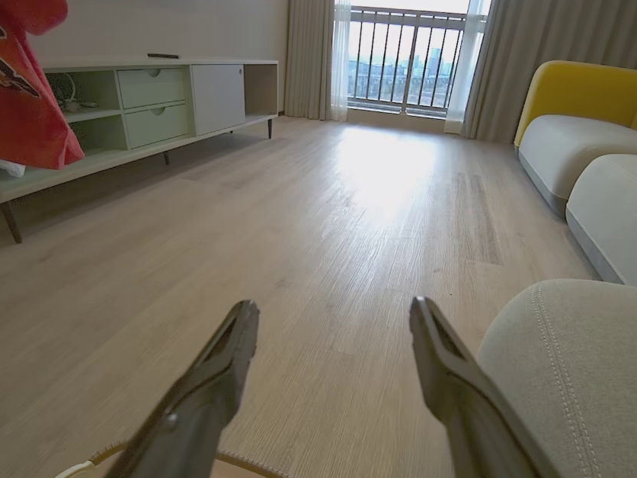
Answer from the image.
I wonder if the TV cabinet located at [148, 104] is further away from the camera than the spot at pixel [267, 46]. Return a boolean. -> false
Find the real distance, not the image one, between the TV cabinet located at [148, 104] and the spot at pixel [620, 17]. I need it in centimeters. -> Just about 344.9 centimeters.
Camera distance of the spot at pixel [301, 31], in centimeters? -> Its depth is about 344.2 centimeters.
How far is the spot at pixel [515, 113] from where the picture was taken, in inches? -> The camera is 127.6 inches from the spot at pixel [515, 113].
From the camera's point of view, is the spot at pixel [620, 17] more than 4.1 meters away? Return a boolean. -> false
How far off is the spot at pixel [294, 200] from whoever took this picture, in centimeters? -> The depth is 167.9 centimeters.
